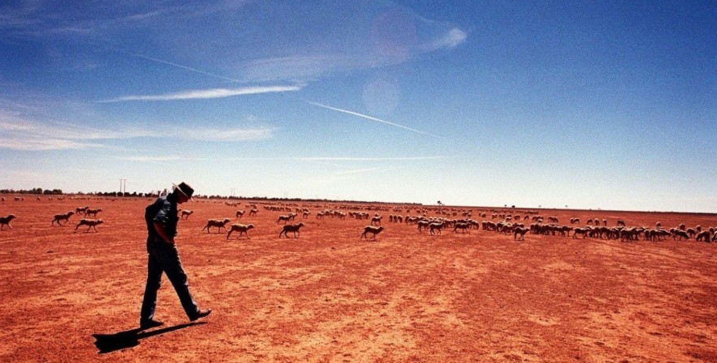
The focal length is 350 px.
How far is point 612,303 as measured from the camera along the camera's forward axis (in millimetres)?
9989

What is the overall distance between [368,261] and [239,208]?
58901 mm

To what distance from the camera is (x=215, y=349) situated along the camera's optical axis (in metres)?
5.92

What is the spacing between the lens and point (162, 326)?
6.89 metres

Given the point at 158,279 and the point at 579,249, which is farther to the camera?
the point at 579,249

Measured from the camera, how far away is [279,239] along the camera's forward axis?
75.7 ft

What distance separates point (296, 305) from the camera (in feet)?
28.7

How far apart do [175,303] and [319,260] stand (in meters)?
7.55

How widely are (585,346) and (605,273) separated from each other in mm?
9886

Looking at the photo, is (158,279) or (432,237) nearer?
(158,279)

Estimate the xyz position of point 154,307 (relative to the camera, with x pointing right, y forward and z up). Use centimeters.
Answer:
(-392, 678, -243)

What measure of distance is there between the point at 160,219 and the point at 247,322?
9.24ft

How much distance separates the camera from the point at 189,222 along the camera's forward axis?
114 feet

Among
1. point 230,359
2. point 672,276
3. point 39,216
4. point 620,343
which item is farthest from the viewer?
point 39,216

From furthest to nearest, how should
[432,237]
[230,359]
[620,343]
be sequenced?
[432,237] → [620,343] → [230,359]

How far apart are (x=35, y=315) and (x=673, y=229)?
144 ft

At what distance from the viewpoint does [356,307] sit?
8.81m

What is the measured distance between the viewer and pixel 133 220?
3390 cm

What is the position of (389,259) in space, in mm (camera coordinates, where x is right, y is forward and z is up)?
(1403, 16383, -3623)

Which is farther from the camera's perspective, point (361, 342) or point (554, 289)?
point (554, 289)

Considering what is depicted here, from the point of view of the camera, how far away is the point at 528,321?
809cm

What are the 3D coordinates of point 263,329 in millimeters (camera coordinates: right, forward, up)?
(-1877, 6988, -2930)

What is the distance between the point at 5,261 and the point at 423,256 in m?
16.9
